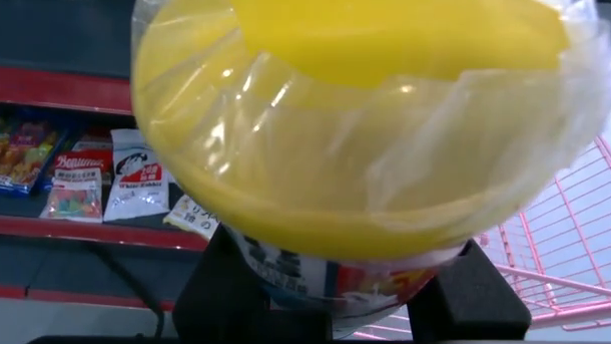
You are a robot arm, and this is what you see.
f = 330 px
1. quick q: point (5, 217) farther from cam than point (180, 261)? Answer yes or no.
No.
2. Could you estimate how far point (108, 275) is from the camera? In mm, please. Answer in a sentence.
I'd estimate 1030 millimeters.
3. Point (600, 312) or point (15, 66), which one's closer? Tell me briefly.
Looks like point (15, 66).
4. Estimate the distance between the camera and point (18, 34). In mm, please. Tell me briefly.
403 millimeters from the camera.
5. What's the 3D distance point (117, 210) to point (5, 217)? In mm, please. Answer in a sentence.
That's roughly 230 millimeters.
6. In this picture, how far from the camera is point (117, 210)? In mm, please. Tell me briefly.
Roughly 712 millimeters from the viewpoint.
